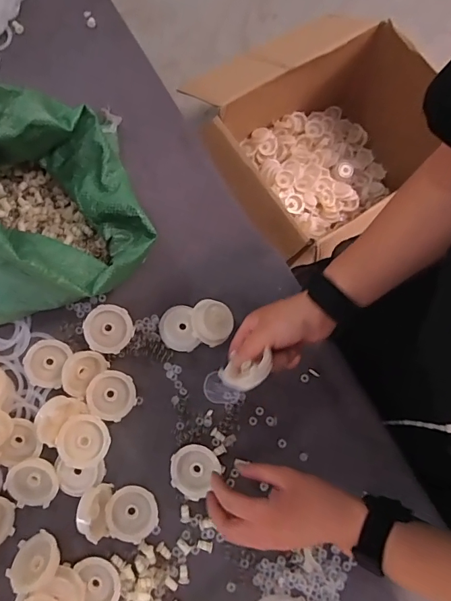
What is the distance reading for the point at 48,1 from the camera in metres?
0.58

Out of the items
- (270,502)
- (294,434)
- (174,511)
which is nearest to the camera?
(270,502)

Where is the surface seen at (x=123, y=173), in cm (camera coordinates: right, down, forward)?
(-11.6, -14.2, 46.4)

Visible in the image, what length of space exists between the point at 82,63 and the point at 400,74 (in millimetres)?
896

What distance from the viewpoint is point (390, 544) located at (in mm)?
381

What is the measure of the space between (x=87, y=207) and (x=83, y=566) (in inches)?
14.96

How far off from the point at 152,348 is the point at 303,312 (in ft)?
0.61

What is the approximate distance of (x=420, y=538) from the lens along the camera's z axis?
37.6cm

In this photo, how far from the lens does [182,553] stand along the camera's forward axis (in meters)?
0.46

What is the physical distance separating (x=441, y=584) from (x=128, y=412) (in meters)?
0.31

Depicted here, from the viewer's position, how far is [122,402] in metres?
0.47

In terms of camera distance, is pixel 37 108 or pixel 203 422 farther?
pixel 203 422

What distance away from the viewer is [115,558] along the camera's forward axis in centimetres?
44.4

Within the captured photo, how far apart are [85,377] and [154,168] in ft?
0.92

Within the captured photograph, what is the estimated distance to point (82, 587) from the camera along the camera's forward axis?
1.395 ft

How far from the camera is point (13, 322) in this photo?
46.8cm

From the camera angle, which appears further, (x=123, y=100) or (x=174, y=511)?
(x=123, y=100)

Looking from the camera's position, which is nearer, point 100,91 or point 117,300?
point 117,300

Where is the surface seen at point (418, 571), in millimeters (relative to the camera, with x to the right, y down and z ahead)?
(154, 220, 372)

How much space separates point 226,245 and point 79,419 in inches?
10.59

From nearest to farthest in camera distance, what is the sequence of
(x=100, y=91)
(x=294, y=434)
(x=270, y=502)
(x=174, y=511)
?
(x=270, y=502), (x=174, y=511), (x=294, y=434), (x=100, y=91)

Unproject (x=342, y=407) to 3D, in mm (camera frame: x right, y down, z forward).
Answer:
(136, 129, 539)

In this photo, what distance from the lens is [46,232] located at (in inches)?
18.92
